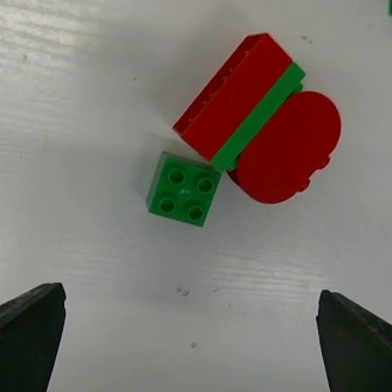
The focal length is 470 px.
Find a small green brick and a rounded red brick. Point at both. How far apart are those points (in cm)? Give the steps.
Small green brick: pixel (183, 188), depth ≈ 24.8 cm
Rounded red brick: pixel (288, 153), depth ≈ 24.0 cm
Gap across the image ≈ 5.7 cm
Depth gap = 24.8 − 24.0 = 0.8 cm
Total distance = √(gap across the image² + depth gap²) = √(5.7² + 0.8²) = 5.8 cm
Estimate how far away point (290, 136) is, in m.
0.237
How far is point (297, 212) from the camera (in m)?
0.288
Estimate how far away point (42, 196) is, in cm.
25.4
